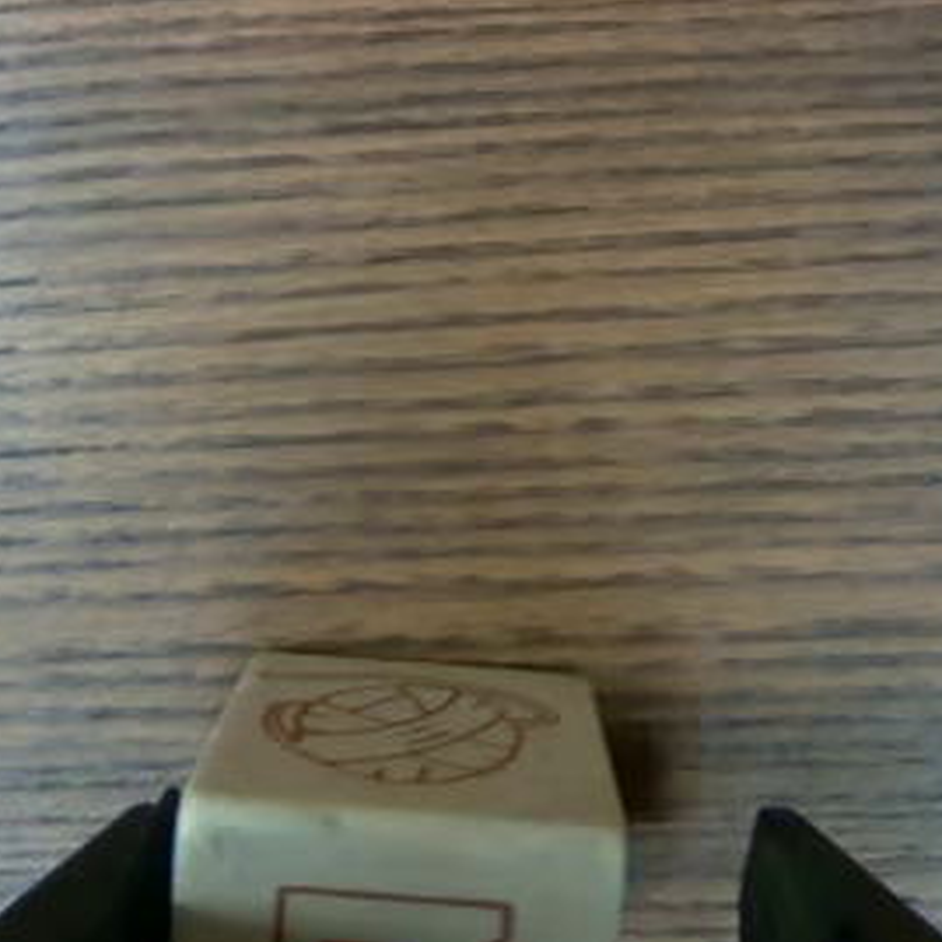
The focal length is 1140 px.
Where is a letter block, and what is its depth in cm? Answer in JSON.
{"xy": [400, 814], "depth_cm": 7.8}
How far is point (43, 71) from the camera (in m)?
0.095
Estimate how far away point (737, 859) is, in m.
0.108
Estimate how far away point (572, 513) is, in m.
0.102
